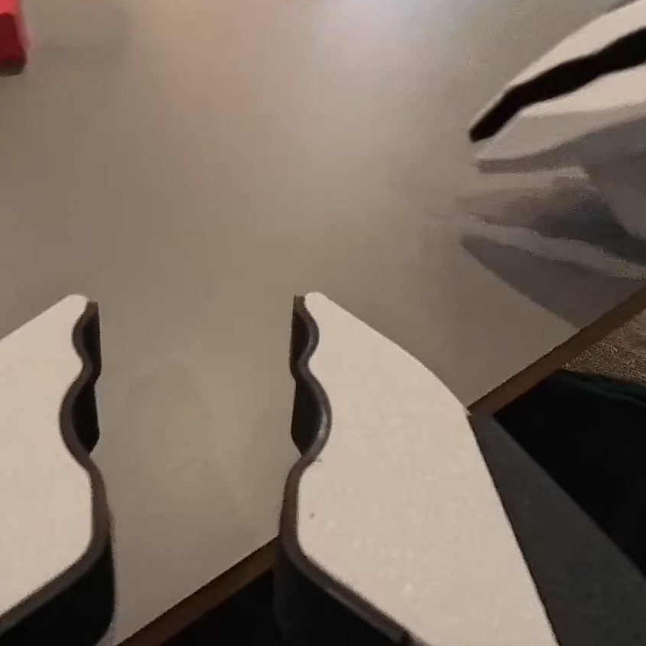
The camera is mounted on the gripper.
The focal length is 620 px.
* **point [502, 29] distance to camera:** 35.4 centimeters
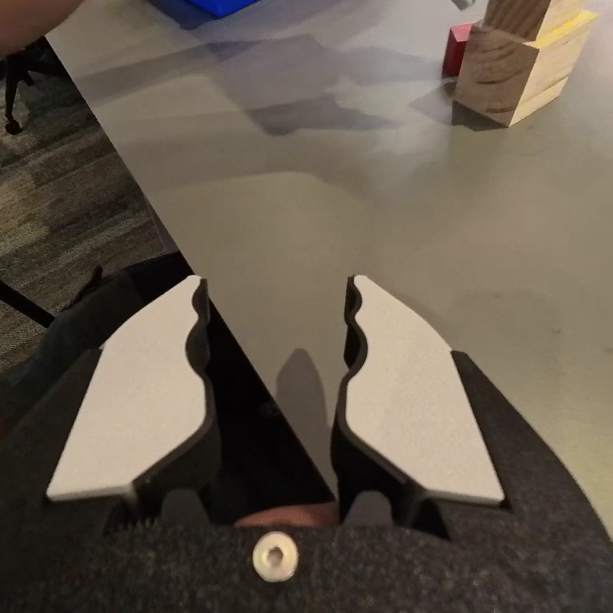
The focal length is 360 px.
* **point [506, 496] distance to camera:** 6.3 centimeters
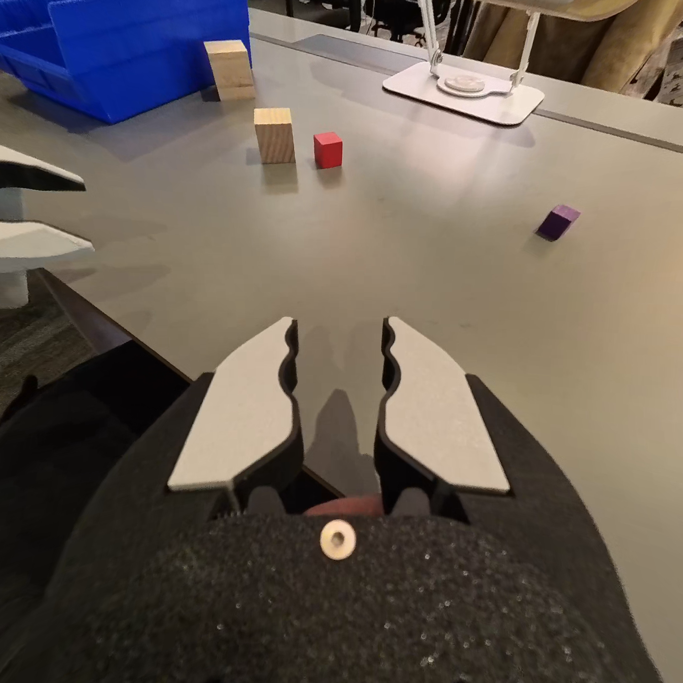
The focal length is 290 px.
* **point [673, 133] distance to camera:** 40.5 centimeters
